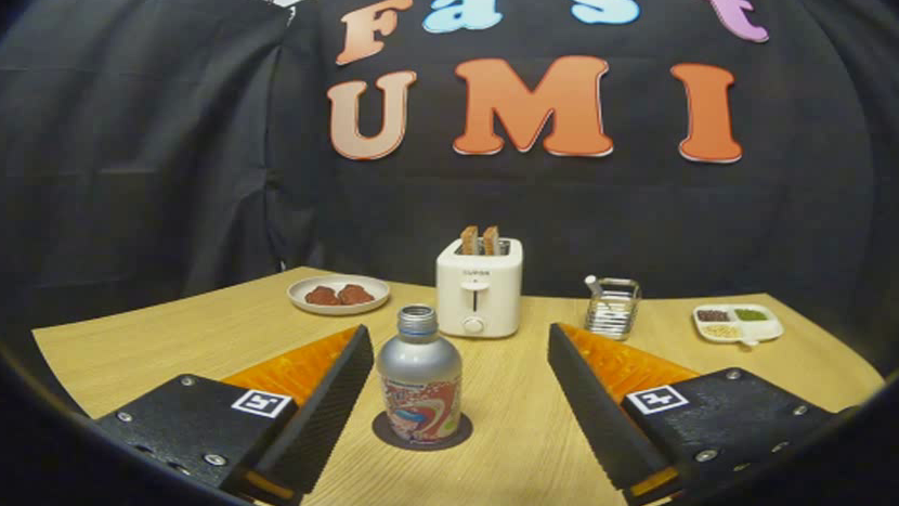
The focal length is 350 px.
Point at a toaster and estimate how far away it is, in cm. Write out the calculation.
Position in the image: (476, 276)
Opposite edges: (435, 287), (520, 287)
Span in the image = 520 - 435 = 85 px
Actual span ≈ 12.9 cm
Distance = focal length · actual span / span in the image = 350 · 12.9 / 85 = 53.1 cm
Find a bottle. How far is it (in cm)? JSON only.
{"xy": [418, 358], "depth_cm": 24.8}
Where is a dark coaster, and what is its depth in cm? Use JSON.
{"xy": [383, 433], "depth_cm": 27.1}
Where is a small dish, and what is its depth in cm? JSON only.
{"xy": [322, 282], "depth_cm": 78.6}
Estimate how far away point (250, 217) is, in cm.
97.3
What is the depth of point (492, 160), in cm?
88.6
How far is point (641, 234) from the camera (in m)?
0.77
